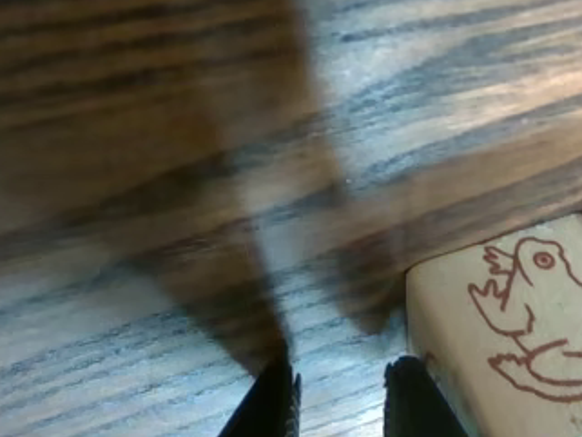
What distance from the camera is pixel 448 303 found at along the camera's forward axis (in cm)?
8.1

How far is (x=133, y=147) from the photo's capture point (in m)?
0.062

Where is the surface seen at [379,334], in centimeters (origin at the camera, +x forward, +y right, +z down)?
(9.7, 1.5, 1.9)

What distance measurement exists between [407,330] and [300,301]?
0.075 feet

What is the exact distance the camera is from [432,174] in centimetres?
7.4

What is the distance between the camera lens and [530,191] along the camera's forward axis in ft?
0.265

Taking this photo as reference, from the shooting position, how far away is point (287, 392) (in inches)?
3.22

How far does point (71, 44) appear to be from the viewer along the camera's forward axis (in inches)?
2.07

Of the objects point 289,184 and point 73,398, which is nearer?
point 289,184

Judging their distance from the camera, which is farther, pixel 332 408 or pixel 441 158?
pixel 332 408

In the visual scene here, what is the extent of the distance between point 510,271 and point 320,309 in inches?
1.11

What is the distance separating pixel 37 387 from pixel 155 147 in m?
0.044

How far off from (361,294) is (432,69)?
0.125 feet

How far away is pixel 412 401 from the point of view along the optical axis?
0.077m

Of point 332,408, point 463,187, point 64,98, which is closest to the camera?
point 64,98

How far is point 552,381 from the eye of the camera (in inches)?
2.80

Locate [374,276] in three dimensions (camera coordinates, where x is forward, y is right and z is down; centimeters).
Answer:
(8.6, 1.2, 0.8)

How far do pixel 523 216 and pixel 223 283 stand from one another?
4.4cm

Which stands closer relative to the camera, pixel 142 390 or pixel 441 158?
pixel 441 158

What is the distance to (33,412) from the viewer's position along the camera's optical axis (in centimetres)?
9.1

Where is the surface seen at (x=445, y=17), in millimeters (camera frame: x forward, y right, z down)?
(59, 16, -21)

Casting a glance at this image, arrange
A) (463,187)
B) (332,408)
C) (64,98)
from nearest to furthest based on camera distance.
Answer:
(64,98) → (463,187) → (332,408)
